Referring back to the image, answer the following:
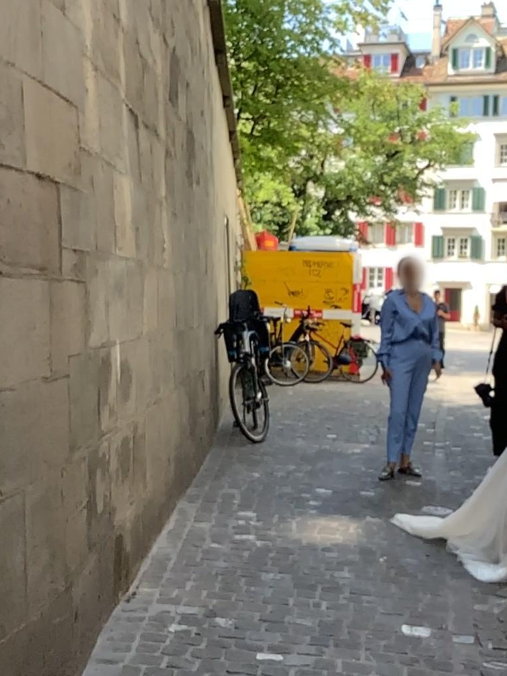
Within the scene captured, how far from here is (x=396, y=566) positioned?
4938 millimetres

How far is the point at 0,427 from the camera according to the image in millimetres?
2861

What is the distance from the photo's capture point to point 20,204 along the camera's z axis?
3.04 metres

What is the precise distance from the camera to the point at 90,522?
12.5 feet

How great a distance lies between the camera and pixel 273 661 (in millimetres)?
3637

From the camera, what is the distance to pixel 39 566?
10.4 ft

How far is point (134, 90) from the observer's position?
475 cm

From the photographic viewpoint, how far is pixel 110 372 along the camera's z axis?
4.09m
